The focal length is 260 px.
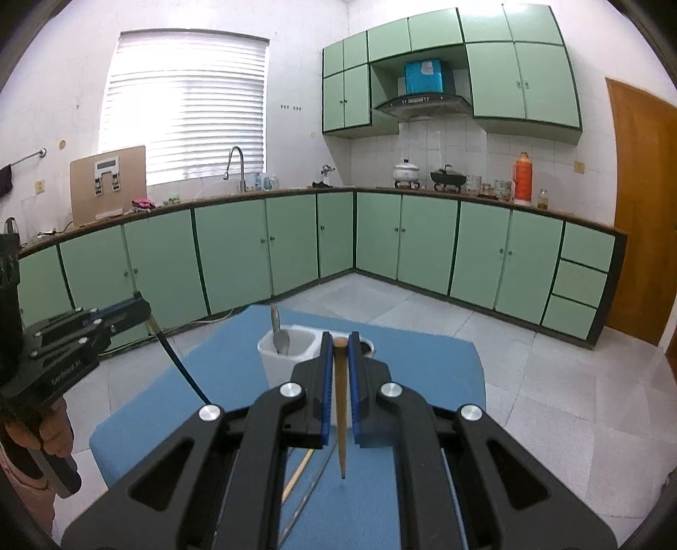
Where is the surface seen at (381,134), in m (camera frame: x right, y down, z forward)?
(0.409, -1.442, 2.326)

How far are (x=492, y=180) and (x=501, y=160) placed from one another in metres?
0.19

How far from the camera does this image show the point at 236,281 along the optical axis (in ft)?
5.21

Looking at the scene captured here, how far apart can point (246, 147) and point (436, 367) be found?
2.13m

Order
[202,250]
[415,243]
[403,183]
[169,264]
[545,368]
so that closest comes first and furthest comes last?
[545,368], [169,264], [202,250], [415,243], [403,183]

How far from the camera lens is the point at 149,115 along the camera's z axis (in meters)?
1.22

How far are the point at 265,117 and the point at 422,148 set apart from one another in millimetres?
1436

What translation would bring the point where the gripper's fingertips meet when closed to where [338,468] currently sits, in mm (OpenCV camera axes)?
(-4, 209, 139)

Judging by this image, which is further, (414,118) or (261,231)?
(414,118)

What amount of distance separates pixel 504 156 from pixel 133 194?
2.63m

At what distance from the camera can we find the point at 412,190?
1804 millimetres

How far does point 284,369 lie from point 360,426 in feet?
0.91

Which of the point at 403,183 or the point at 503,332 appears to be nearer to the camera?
the point at 503,332

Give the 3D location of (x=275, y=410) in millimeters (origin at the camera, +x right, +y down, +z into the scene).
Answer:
(-18, 37, 64)

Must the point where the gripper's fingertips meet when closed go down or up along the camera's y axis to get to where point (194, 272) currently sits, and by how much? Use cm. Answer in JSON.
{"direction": "up", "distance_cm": 6.5}

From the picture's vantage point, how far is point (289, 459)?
278 mm

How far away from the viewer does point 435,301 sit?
181.6 centimetres

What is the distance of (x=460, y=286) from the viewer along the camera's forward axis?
5.571ft

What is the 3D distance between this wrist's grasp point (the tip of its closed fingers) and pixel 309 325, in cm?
48.7

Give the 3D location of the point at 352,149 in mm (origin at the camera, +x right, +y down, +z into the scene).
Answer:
(130, -1426, 2653)

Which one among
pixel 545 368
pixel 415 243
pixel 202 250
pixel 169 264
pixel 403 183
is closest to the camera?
pixel 545 368

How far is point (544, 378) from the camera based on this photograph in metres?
0.95

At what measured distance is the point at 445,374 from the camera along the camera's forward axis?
0.43m

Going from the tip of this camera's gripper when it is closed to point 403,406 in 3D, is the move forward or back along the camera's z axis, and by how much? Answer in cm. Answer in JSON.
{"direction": "back", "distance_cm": 6.3}

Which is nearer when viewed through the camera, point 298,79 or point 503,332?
point 503,332

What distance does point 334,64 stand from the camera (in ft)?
6.36

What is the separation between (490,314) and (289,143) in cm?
219.6
